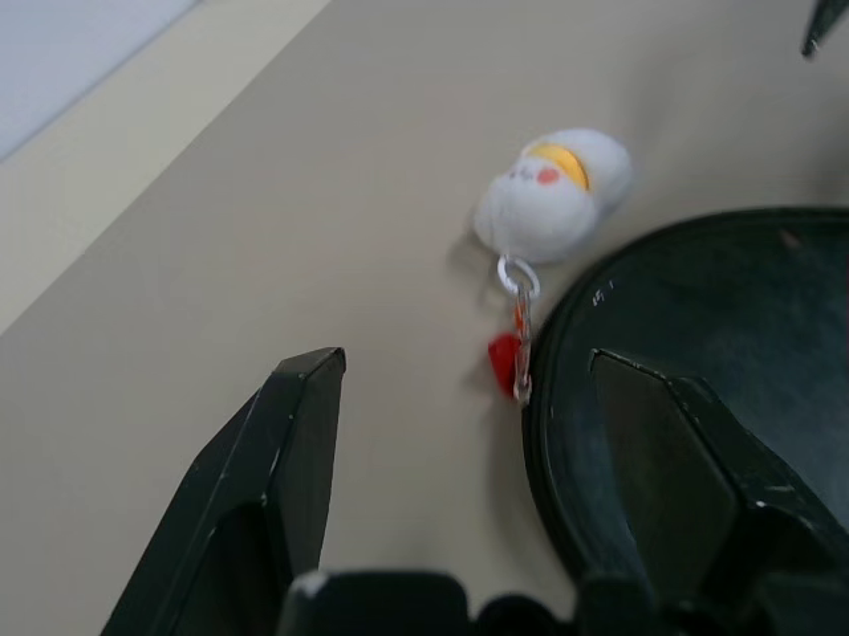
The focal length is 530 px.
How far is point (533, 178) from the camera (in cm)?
20.1
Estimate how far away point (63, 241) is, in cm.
33.2
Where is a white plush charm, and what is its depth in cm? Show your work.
Pixel: (567, 182)
Endpoints: (497, 251), (610, 138)
Size in the image = sqrt((610 - 497)^2 + (251 - 138)^2) = 160 px
Real size: about 6.6 cm
Depth = focal length * real size / size in the image = 530 * 6.6 / 160 = 21.9 cm
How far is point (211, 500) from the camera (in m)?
0.062
